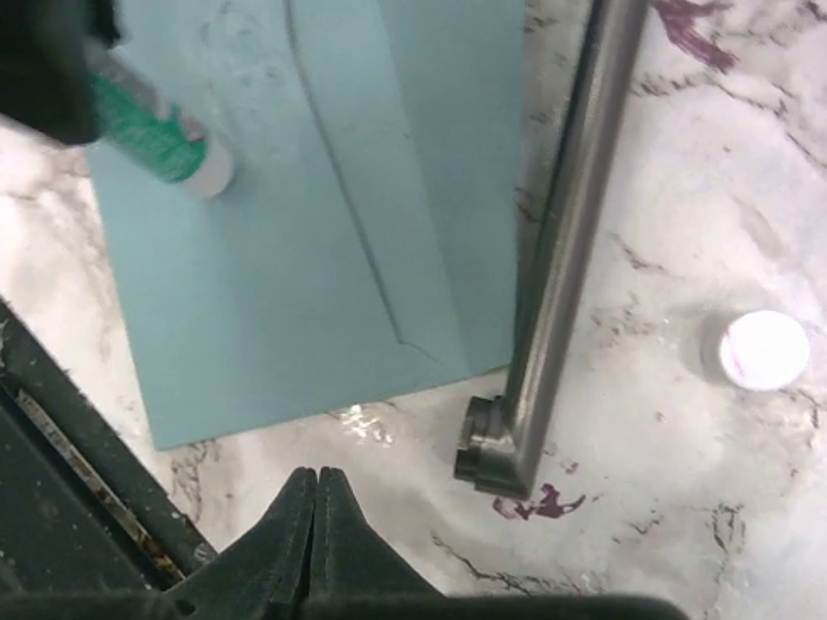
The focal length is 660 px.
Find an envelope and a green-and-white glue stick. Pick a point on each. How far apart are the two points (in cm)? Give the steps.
Envelope: at (345, 277), depth ≈ 20.5 cm
Green-and-white glue stick: at (145, 125), depth ≈ 16.3 cm
Difference across the image ≈ 5.8 cm
Depth difference = 20.5 − 16.3 = 4.2 cm
Total distance = √(difference across the image² + depth difference²) = √(5.8² + 4.2²) = 7.2 cm
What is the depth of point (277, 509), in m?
0.118
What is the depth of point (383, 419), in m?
0.204
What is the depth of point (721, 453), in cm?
17.7
